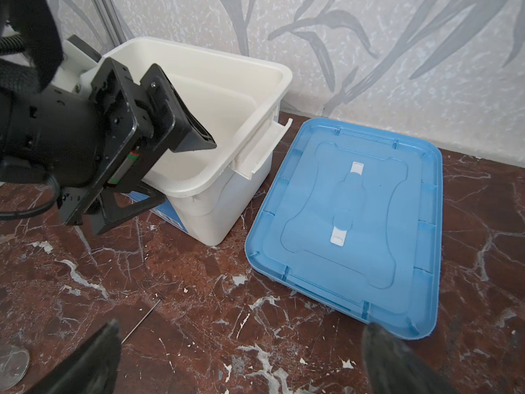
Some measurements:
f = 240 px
Across and up/down, how far is the big white plastic tub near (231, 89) from where the TCP is pointing? Answer in a sentence.
Answer: For the TCP to aim directly at the big white plastic tub, the required in-plane correction is 0.6 centimeters left and 5.5 centimeters up.
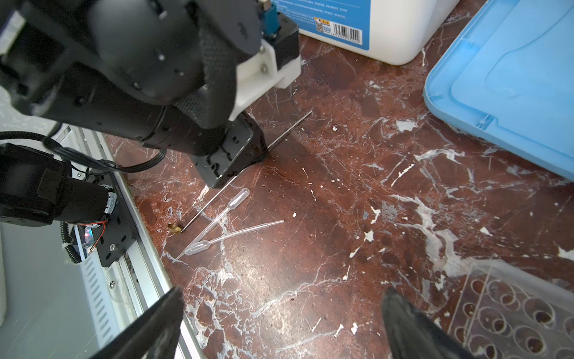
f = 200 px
Across and up/down, how far is the blue lid from where the TCP is pointing? Answer in a sentence.
Answer: For the TCP to aim directly at the blue lid, the required in-plane correction is 22.4 centimeters right and 7.6 centimeters up.
